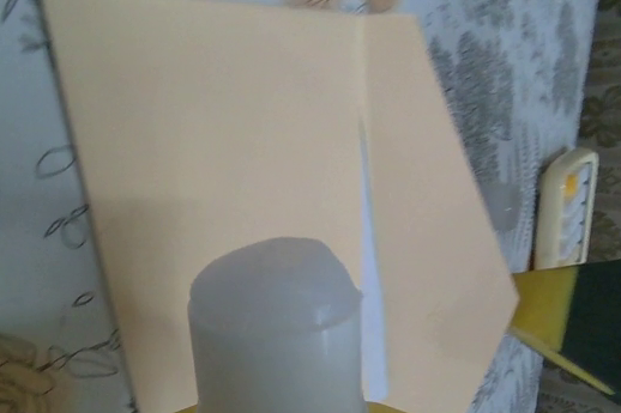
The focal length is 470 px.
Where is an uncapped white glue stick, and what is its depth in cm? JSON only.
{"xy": [273, 363], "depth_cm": 5.3}
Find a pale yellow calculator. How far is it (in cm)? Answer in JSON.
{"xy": [564, 207], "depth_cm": 37.4}
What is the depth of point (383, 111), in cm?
17.4
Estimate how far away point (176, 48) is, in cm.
10.2
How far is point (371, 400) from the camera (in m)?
0.199
